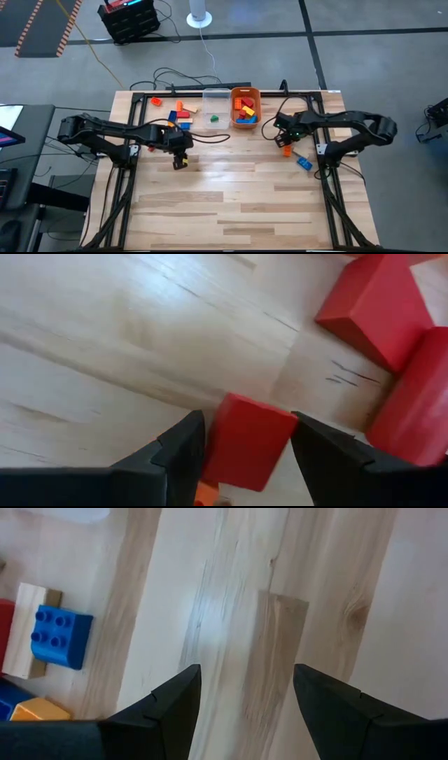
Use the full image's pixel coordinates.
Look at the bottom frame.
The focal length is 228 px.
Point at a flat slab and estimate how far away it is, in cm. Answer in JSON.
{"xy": [27, 630], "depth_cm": 17.9}
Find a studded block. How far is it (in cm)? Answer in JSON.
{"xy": [61, 637], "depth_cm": 17.1}
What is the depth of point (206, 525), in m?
0.179
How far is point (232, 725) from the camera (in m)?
0.181
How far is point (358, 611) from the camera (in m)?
0.170
